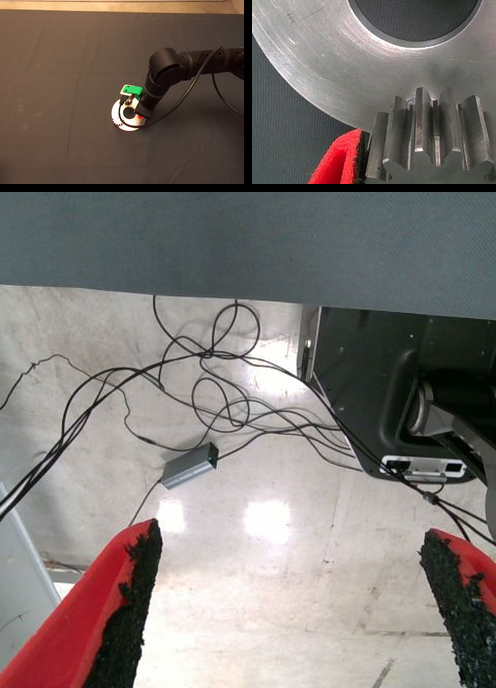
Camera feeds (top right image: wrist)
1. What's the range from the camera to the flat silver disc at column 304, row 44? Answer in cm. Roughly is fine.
It's about 13 cm away.
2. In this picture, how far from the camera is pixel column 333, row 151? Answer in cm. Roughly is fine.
Looks like 8 cm.
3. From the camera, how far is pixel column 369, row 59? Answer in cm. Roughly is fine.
I'd say 13 cm.
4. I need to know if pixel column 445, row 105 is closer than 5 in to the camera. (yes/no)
Yes.
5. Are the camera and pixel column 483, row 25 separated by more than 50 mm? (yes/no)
Yes.
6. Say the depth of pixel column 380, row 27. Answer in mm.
That's 124 mm.
